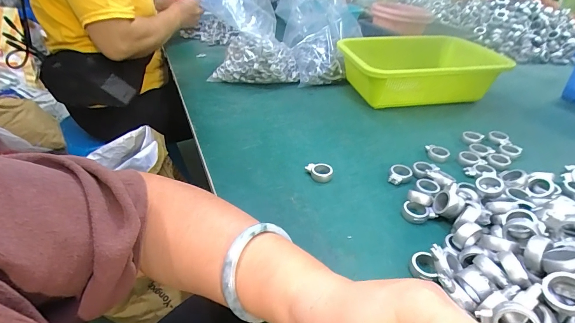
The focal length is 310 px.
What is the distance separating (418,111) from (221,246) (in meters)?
0.436

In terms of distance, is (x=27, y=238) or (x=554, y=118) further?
(x=554, y=118)

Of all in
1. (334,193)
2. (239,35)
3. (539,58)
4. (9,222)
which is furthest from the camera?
(539,58)

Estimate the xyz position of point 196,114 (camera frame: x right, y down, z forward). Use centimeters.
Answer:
(-14.8, -7.7, 50.1)

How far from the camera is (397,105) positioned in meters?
0.534

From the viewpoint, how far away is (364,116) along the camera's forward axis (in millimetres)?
517

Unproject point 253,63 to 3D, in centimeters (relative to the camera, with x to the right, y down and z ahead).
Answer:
(-6.4, -18.2, 57.2)

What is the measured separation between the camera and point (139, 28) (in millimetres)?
676

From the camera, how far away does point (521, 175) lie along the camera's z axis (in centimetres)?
35.2

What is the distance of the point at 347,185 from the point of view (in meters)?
0.361

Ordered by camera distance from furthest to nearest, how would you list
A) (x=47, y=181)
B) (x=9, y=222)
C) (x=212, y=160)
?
1. (x=212, y=160)
2. (x=47, y=181)
3. (x=9, y=222)

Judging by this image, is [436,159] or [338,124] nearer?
[436,159]

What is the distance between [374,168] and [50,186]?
32.6 cm

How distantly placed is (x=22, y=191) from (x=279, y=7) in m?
0.654

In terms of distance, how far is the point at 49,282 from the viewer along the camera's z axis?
0.197m

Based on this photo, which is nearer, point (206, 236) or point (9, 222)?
point (9, 222)

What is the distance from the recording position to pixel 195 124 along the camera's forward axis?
47.4 centimetres

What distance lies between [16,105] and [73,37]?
901 millimetres

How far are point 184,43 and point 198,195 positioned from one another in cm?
74.3

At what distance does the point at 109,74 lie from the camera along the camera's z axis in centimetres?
72.4

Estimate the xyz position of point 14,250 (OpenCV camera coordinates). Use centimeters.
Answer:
(-15.2, 5.0, 17.1)

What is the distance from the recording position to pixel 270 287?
0.190 metres

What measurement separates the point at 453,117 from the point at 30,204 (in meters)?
0.552
